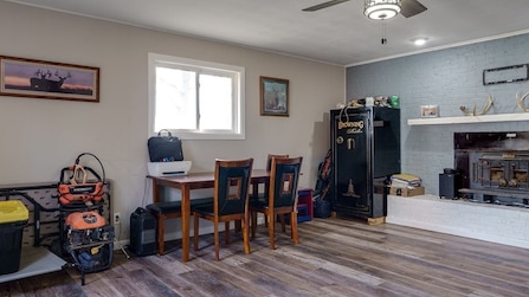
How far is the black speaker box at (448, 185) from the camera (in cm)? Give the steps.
Edges: (449, 172), (449, 199)
True size ≈ 35.2 cm
Size in the image = 199 - 172 = 27 px
Focal length ≈ 370 px
Depth = focal length × true size / size in the image = 370 × 35.2 / 27 = 482.4 cm
